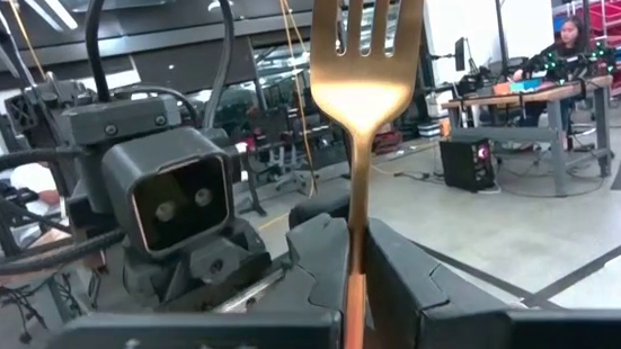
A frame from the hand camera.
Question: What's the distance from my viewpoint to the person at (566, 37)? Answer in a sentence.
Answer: That's 2.94 m.

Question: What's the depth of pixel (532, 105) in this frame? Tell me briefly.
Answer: 2.89 m, roughly.

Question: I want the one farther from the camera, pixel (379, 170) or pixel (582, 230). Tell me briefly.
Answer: Looks like pixel (379, 170).

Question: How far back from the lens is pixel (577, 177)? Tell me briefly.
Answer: Somewhere near 2.98 m.

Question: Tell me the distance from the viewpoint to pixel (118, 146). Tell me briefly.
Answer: Close to 0.18 m.

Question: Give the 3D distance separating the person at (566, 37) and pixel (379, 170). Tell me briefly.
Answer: 2.46 m

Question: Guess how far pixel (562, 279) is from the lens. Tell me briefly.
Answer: 1.81 m, roughly.

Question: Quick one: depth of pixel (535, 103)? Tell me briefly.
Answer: Maybe 2.86 m.

